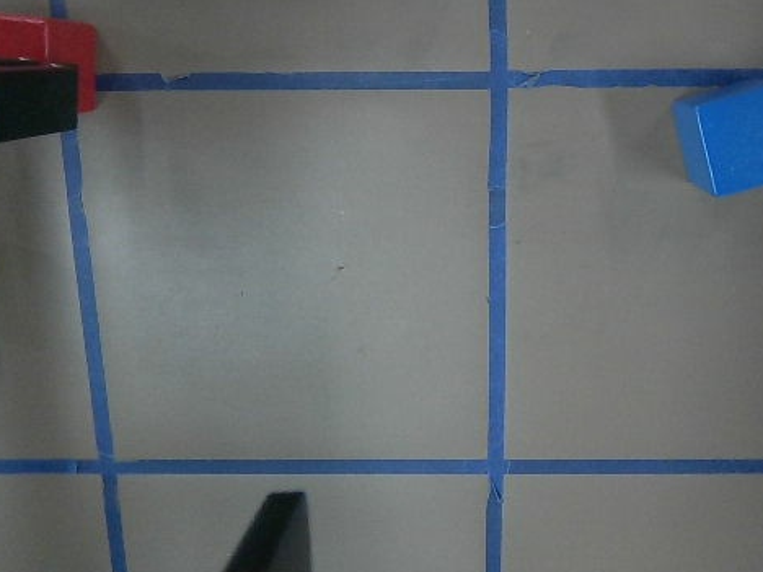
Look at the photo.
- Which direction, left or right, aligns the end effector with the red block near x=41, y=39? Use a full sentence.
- To center on the red block near x=41, y=39, the arm must translate left.
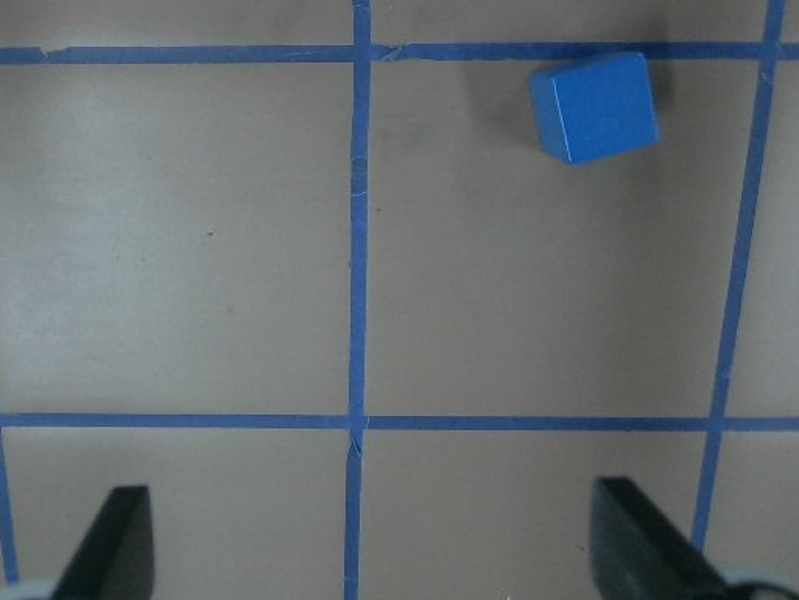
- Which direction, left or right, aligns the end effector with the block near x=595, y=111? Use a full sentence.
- To center on the block near x=595, y=111, the arm must translate right.
